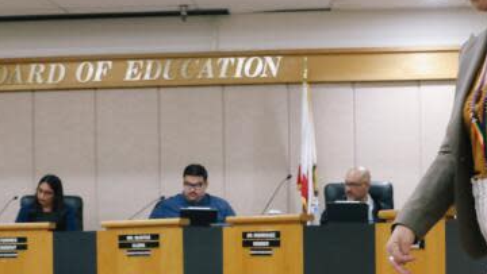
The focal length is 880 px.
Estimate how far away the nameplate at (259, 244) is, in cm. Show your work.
Edges: (241, 243), (281, 243)
Actual span ~ 27.5 cm
Span in pixels = 281 - 241 = 40 px
Depth = focal length * actual span / span in pixels = 880 * 27.5 / 40 = 605.0 cm
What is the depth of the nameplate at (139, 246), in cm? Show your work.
Edges: (117, 243), (160, 243)
Actual span ~ 32.7 cm
Span in pixels = 160 - 117 = 43 px
Depth = focal length * actual span / span in pixels = 880 * 32.7 / 43 = 669.2 cm
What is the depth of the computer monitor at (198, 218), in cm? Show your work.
Edges: (179, 215), (217, 217)
Actual span ~ 28.4 cm
Span in pixels = sqrt((217 - 179)**2 + (217 - 215)**2) = 38 px
Depth = focal length * actual span / span in pixels = 880 * 28.4 / 38 = 657.7 cm
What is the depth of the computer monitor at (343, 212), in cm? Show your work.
Edges: (322, 212), (371, 210)
Actual span ~ 31.9 cm
Span in pixels = sqrt((371 - 322)**2 + (212 - 210)**2) = 49 px
Depth = focal length * actual span / span in pixels = 880 * 31.9 / 49 = 572.9 cm
